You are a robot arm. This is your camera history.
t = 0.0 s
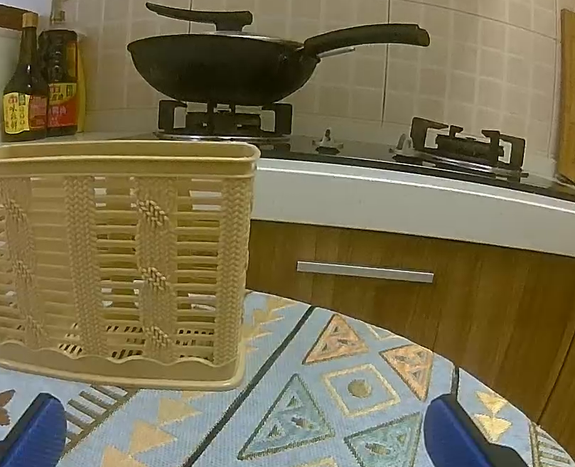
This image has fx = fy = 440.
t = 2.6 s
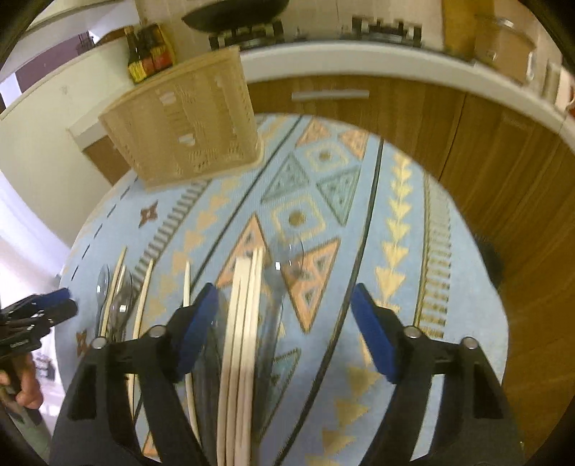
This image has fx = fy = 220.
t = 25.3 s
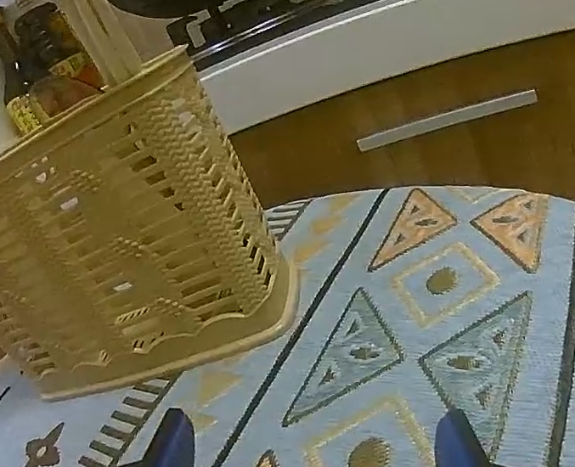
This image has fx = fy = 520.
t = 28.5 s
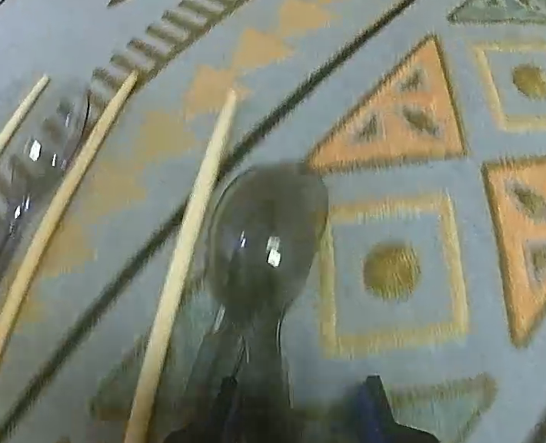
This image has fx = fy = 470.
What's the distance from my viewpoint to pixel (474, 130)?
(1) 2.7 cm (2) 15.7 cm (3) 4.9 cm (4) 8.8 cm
(2) 15.7 cm
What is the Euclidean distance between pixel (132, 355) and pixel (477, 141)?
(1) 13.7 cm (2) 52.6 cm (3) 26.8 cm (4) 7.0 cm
(1) 13.7 cm
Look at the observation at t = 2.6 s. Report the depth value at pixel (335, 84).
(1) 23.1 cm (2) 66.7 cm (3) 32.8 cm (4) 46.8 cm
(3) 32.8 cm
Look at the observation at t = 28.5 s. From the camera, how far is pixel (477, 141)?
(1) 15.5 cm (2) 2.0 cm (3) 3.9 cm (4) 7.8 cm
(1) 15.5 cm
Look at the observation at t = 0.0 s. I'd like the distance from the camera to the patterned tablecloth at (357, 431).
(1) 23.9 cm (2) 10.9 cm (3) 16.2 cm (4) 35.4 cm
(1) 23.9 cm
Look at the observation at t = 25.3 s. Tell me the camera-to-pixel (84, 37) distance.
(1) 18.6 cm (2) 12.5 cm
(1) 18.6 cm
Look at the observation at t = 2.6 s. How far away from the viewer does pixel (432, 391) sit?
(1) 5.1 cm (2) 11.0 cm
(2) 11.0 cm
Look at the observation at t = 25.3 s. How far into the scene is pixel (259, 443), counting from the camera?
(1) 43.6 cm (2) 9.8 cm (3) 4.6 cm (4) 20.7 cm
(4) 20.7 cm
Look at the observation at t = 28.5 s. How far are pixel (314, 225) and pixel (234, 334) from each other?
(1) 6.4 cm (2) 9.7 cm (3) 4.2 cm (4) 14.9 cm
(3) 4.2 cm
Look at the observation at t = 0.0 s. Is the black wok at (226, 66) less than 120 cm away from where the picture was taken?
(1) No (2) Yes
(2) Yes
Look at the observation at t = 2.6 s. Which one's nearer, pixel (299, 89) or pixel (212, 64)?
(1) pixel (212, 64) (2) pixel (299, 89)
(1) pixel (212, 64)
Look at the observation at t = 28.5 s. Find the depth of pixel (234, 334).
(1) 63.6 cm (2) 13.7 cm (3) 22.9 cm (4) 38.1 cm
(2) 13.7 cm
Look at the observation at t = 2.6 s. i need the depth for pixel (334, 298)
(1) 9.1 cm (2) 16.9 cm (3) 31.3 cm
(2) 16.9 cm
